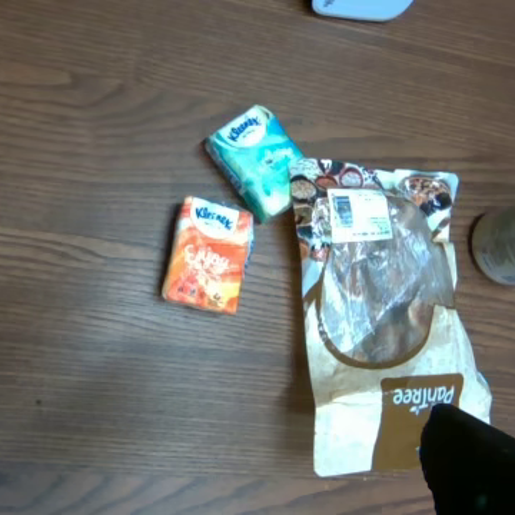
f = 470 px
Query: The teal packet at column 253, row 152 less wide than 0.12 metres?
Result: yes
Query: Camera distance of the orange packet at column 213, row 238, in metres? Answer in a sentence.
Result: The orange packet at column 213, row 238 sits 0.319 metres from the camera.
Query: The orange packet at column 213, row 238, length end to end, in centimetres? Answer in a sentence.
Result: The span of the orange packet at column 213, row 238 along its longest direction is 7.2 centimetres.
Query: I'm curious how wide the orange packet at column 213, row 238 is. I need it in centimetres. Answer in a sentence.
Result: The orange packet at column 213, row 238 measures 5.0 centimetres across.
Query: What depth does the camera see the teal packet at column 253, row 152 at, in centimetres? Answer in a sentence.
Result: Measured from the camera, the teal packet at column 253, row 152 is 33.8 centimetres away.
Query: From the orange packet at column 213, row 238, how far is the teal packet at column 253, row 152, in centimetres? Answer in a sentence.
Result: The segment joining the orange packet at column 213, row 238 and the teal packet at column 253, row 152 has a length of 7.2 centimetres.
